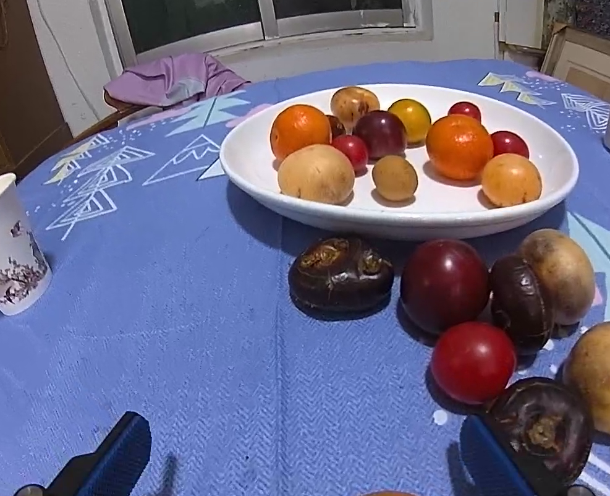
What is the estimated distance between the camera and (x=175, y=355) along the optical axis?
0.165 m

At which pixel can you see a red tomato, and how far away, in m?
[473,362], 0.116 m

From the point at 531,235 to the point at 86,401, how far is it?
22.0 cm

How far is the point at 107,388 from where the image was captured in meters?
0.153

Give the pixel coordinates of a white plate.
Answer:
(552,194)

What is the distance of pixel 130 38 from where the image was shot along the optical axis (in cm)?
118.3

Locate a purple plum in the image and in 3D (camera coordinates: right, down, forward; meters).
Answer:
(445, 285), at (0.054, 0.013, 0.139)

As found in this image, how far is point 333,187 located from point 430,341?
0.102 metres

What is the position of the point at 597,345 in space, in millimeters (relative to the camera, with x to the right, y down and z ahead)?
(106, 30, 105)

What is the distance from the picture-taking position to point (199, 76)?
0.948 metres

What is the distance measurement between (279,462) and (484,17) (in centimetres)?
161.5

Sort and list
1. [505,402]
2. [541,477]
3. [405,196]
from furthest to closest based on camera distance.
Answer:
[405,196], [505,402], [541,477]

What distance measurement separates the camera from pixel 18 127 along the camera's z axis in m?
0.872

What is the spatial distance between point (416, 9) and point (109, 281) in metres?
1.503

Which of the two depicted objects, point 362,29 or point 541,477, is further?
point 362,29

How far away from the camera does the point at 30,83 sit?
0.933 metres

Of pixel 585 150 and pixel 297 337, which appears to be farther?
pixel 585 150

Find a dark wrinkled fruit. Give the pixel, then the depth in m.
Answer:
(342, 277), 0.162 m

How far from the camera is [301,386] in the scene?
0.144m

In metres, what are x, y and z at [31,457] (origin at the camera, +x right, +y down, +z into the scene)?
(-0.130, 0.091, 0.123)

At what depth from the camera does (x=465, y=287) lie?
13.7 centimetres
